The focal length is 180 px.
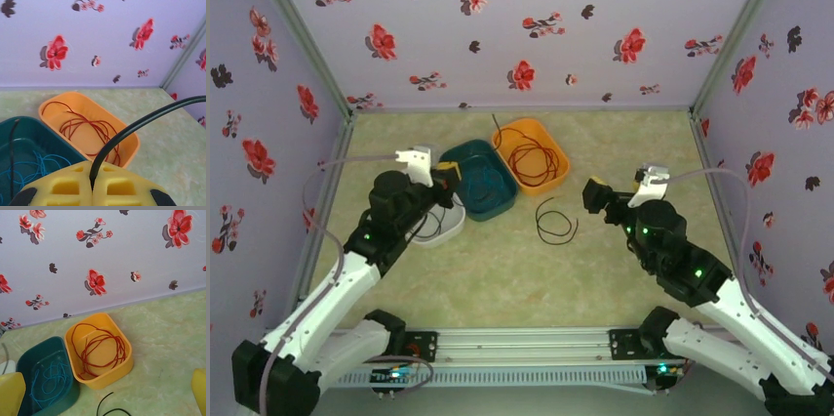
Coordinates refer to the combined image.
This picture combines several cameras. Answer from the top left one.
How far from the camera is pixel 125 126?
47.2 centimetres

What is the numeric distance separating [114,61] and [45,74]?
270 mm

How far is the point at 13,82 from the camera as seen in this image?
54.4 centimetres

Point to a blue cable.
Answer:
[32, 169]

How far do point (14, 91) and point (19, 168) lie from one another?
25.6 centimetres

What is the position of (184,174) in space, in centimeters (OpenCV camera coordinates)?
(22.2, 19.7, 50.1)

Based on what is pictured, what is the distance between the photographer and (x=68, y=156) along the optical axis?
36.3 cm

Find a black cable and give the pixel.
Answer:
(140,122)

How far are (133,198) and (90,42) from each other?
57.6 centimetres

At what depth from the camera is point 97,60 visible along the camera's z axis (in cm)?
64.5

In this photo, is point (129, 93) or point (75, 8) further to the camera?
point (129, 93)

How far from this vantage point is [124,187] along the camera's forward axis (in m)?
0.072

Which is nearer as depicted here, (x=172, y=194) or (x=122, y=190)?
(x=122, y=190)

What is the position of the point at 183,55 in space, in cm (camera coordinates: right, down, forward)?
(36.7, -21.8, 84.1)

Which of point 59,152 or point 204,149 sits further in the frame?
point 204,149

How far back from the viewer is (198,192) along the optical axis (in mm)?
472

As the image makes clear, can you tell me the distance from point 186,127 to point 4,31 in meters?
0.684

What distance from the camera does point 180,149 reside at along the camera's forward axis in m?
0.581

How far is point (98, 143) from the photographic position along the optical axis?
0.472 metres
